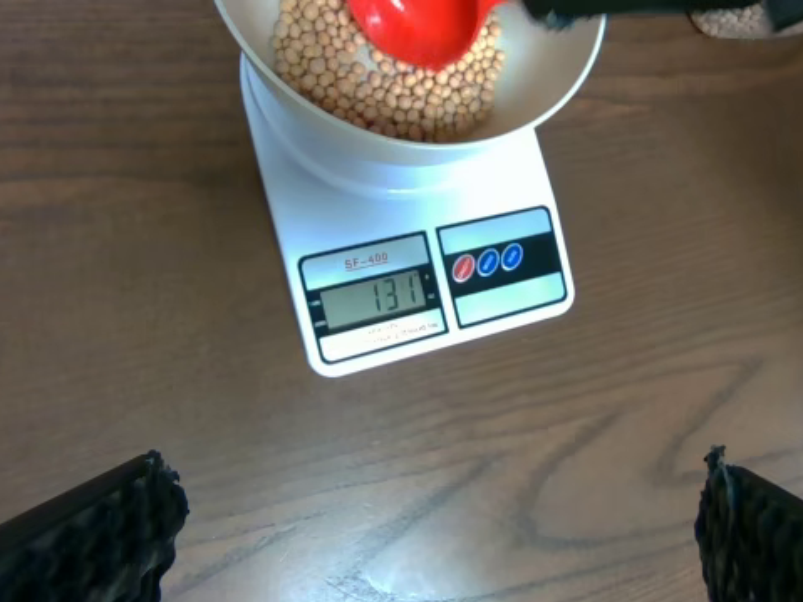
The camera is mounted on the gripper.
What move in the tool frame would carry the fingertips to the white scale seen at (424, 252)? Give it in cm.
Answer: Left by 1.0 cm; down by 3.0 cm; forward by 19.8 cm
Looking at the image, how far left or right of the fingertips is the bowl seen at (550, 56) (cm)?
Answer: Right by 4.9 cm
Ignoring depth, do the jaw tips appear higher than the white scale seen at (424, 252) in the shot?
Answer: No
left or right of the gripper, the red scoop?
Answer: Left
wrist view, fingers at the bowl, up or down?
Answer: Up
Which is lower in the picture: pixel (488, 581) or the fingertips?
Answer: Pixel (488, 581)
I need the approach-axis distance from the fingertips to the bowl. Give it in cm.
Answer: Approximately 20.6 cm
